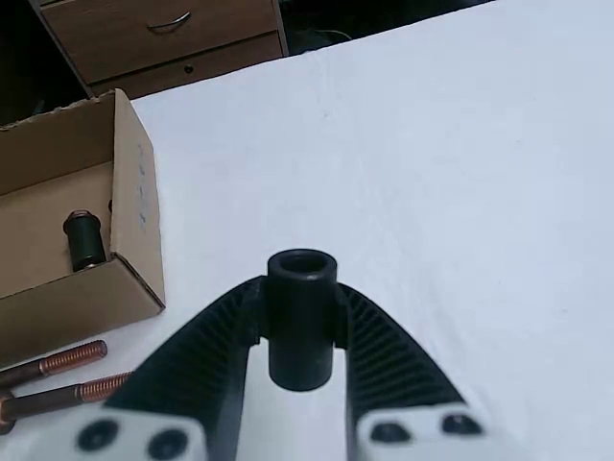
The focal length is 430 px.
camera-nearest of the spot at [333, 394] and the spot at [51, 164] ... spot at [333, 394]
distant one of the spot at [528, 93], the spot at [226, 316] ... spot at [528, 93]
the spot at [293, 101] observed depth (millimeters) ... 315
